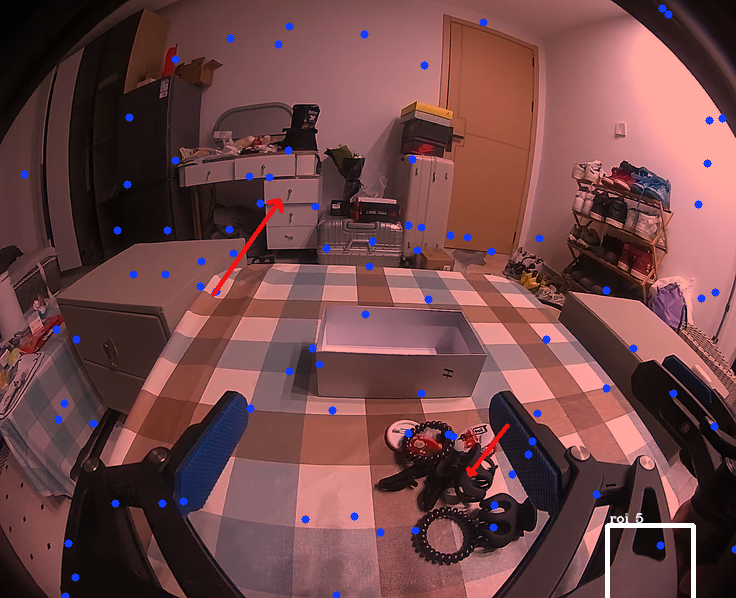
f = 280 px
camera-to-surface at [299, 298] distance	20 inches
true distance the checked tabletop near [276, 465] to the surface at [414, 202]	65 inches
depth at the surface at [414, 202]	64 inches
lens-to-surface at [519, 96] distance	64 inches
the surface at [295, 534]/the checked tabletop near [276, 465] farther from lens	The checked tabletop near [276, 465]
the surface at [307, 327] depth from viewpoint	17 inches
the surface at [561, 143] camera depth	62 inches
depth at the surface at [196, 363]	13 inches
